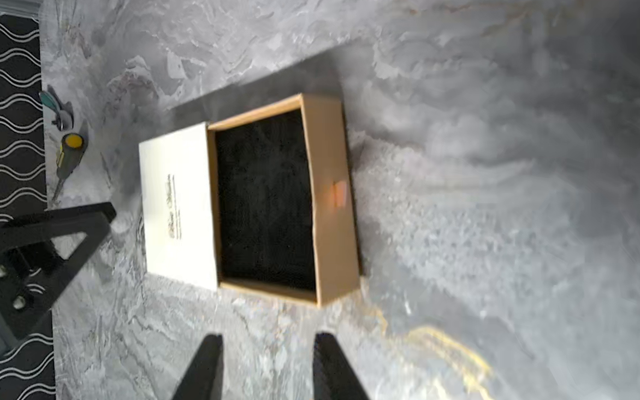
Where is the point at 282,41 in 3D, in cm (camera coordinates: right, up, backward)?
(-2.3, 8.7, -20.6)

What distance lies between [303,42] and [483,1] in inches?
3.58

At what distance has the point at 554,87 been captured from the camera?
0.13m

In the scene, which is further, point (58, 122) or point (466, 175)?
point (58, 122)

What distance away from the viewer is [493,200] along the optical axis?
5.89 inches

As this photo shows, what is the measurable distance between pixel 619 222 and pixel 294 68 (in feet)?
0.49

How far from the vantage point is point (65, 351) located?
0.55 meters

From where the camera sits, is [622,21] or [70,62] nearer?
[622,21]

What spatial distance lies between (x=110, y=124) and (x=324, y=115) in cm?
31.5

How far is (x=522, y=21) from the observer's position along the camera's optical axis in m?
0.14

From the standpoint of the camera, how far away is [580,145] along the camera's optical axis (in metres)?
0.13

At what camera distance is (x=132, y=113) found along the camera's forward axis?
0.34 meters

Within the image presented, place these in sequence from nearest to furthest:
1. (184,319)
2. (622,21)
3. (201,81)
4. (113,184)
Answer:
(622,21), (201,81), (184,319), (113,184)

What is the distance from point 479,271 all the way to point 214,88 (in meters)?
0.20

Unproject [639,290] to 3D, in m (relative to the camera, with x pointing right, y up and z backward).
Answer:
(0.094, -0.024, -0.129)

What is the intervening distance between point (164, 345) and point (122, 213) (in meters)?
0.14

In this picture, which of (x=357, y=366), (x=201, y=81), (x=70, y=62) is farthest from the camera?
(x=70, y=62)

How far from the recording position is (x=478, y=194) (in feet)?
0.50

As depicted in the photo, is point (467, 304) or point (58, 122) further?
point (58, 122)

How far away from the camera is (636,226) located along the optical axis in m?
0.13

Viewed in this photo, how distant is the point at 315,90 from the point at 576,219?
121mm

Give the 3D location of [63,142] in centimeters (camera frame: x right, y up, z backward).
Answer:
(-32.2, 6.5, -41.5)

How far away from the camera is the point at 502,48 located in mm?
140
